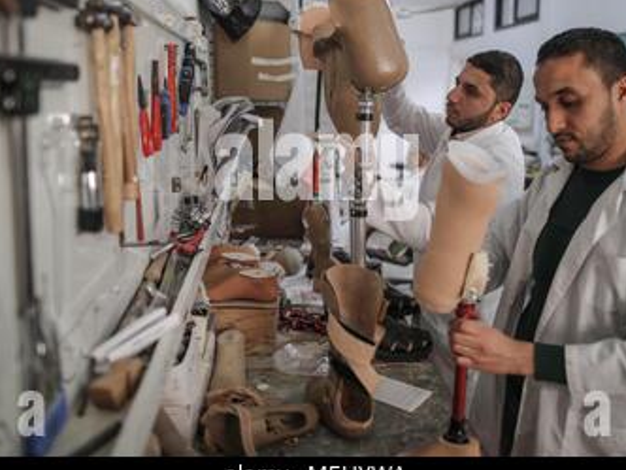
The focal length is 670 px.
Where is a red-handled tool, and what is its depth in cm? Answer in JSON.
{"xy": [172, 83], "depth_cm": 138.9}
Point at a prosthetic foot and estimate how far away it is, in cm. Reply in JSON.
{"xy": [349, 352], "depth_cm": 108.3}
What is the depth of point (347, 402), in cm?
114.4
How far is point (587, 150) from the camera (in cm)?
116.4
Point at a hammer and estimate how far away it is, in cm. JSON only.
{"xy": [129, 112], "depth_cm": 93.9}
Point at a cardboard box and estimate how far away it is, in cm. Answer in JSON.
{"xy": [255, 63], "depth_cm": 255.8}
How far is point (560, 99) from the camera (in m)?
1.144
